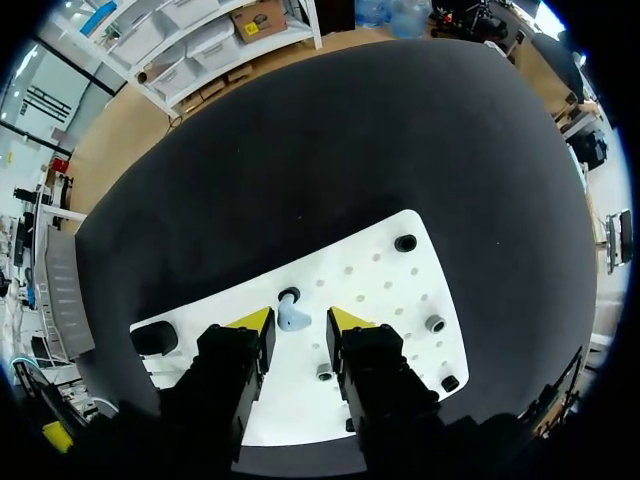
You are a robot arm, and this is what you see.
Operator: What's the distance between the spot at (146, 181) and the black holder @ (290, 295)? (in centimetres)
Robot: approx. 20.5 centimetres
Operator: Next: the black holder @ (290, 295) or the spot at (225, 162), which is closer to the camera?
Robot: the black holder @ (290, 295)
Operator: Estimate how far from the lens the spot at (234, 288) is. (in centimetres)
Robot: approx. 14.2 centimetres
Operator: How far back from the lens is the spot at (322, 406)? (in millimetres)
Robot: approx. 120 millimetres
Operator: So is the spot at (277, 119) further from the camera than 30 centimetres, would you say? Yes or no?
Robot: no
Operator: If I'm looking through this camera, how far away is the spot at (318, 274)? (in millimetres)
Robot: approx. 134 millimetres
